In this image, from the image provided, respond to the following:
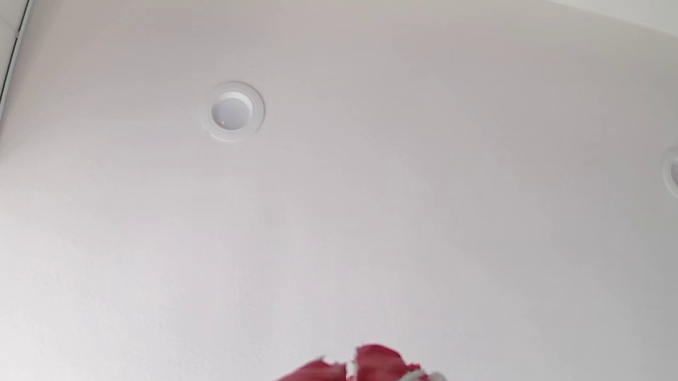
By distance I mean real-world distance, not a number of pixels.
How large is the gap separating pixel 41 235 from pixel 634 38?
3.249 ft

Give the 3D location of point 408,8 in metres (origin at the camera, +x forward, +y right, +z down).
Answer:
(1.036, 0.108, -0.278)

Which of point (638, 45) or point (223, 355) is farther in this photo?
point (638, 45)

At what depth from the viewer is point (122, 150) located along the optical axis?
95.5 centimetres

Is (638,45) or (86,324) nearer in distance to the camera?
(86,324)

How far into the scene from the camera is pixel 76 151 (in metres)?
0.953

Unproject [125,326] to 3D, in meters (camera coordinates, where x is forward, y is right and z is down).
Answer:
(0.897, -0.284, 0.182)

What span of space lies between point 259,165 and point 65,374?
39.8 centimetres

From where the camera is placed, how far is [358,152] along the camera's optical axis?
0.970 meters

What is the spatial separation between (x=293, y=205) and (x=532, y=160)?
13.82 inches

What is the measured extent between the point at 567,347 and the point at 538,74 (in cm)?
41.1

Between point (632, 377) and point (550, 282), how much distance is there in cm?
20.2

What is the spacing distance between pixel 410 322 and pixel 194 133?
0.394 meters

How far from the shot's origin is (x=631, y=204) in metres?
0.983

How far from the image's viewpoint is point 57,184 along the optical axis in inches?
36.98

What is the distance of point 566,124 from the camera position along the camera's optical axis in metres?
1.005

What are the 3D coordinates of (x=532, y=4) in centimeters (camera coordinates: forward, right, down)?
(105.7, 31.5, -30.3)

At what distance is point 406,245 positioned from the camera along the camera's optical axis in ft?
3.094

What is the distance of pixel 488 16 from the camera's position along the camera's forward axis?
104.3 centimetres

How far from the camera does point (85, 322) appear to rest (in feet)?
2.937
